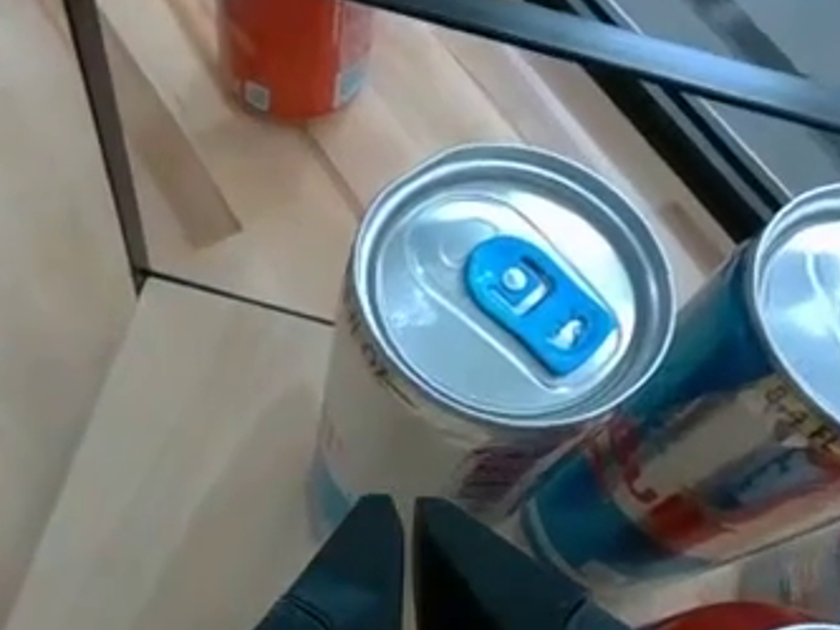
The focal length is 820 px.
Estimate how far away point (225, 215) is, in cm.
34.2
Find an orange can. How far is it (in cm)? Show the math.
Position in the image: (293, 31)
Endpoints: (221, 34), (364, 73)
Span in the image = sqrt((364 - 221)^2 + (73 - 34)^2) = 148 px
Real span ≈ 6.1 cm
Depth = focal length * real span / span in the image = 820 * 6.1 / 148 = 33.8 cm
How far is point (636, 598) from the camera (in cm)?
24.1
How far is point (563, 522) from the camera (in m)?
0.22
